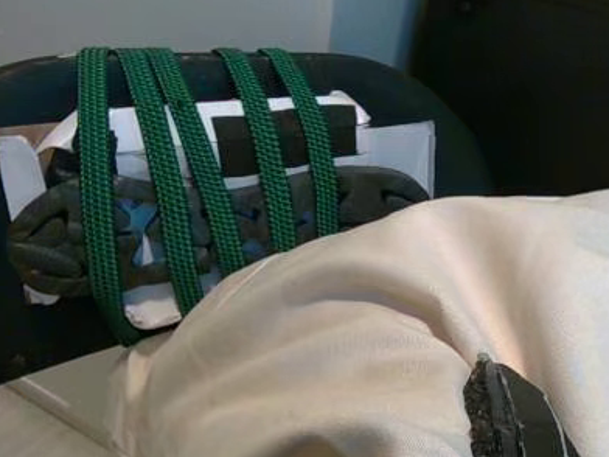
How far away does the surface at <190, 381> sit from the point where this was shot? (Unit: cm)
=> Around 16.7 centimeters.
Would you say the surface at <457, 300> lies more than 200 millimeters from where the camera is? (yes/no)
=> No.
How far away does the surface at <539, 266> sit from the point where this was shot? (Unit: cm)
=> Around 12.5 centimeters.
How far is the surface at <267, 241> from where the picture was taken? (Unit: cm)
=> Around 39.6 centimeters.
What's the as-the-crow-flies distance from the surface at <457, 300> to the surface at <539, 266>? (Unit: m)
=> Around 0.020 meters.
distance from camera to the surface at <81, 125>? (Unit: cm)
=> Around 36.0 centimeters.
